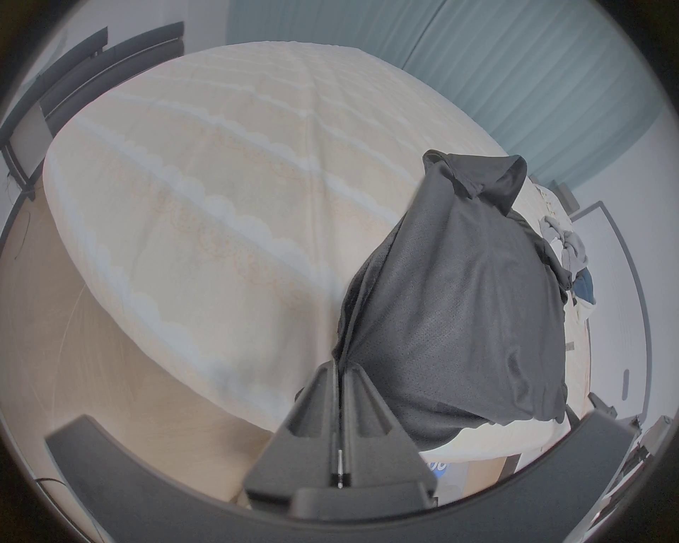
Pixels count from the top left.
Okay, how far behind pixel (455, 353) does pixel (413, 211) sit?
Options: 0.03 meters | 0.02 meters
0.03 meters
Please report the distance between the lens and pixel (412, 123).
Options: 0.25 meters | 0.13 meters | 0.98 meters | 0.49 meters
0.25 meters
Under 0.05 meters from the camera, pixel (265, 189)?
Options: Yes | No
No
